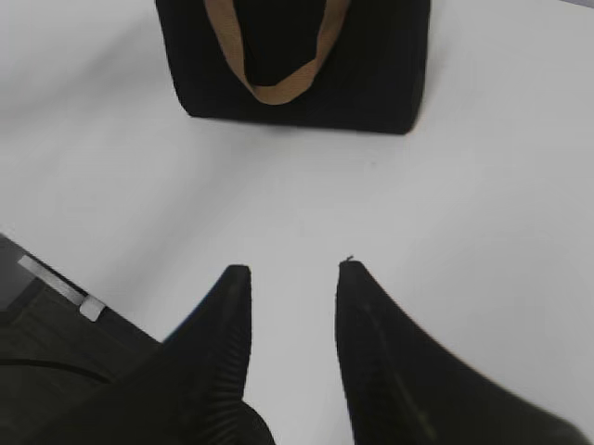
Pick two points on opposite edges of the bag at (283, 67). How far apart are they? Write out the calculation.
True size ≈ 24.1 cm
Edge pixels: (169, 67), (425, 67)
Size in the image = 425 - 169 = 256 px
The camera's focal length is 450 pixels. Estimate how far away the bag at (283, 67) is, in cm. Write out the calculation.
Distance from the camera = focal length · true size / size in the image = 450 · 24.1 / 256 = 42.4 cm
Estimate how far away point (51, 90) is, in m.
0.554
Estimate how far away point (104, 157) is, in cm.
48.6
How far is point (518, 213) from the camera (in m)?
0.394
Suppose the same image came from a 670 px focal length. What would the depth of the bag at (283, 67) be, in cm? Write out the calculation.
Distance from the camera = focal length · true size / size in the image = 670 · 24.1 / 256 = 63.1 cm
